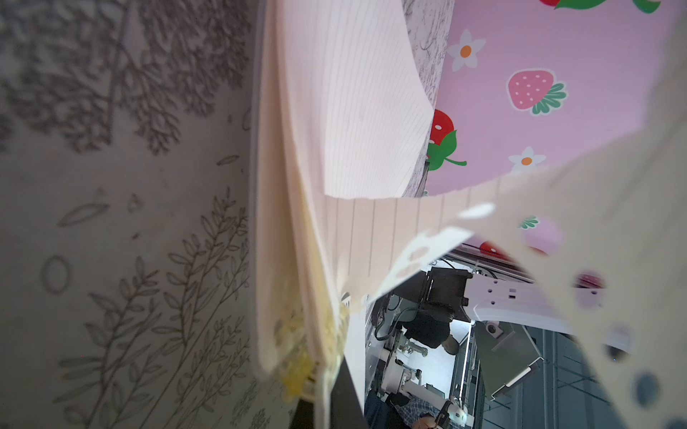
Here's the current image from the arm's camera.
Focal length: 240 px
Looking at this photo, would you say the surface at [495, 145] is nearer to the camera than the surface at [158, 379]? no
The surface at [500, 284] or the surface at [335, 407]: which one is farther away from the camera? the surface at [500, 284]
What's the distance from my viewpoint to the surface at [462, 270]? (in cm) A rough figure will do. 44cm
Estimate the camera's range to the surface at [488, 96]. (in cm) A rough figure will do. 46cm
